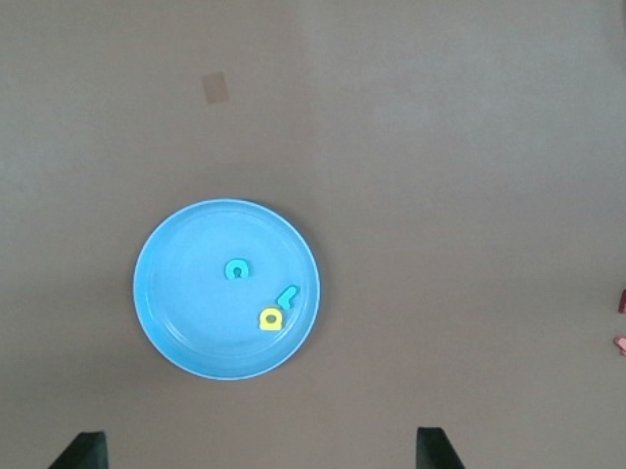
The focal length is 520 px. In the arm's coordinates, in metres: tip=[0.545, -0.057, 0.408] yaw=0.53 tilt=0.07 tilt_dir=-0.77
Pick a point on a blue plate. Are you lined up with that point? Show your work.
Blue plate: pixel (178, 305)
Where the gripper would land: (282, 244)
Gap right in the picture ~ -0.115 m
Gap up in the picture ~ -0.065 m
Picture right, in the arm's axes = (cos(yaw), sin(yaw)) = (cos(0.53), sin(0.53)) = (0.863, 0.506)
Picture up, in the arm's axes = (-sin(yaw), cos(yaw)) = (-0.506, 0.863)
Move = gap right * picture right + gap up * picture up = -0.115 * (0.863, 0.506) + (-0.065) * (-0.506, 0.863) = (-0.066, -0.114) m
Goal = tip + move = (0.545, -0.057) + (-0.066, -0.114) = (0.479, -0.171) m
Distance to move = sqrt((-0.066)**2 + (-0.114)**2) = 0.132 m
Lined up (within 0.02 m)? 0.132 >= 0.02, so no
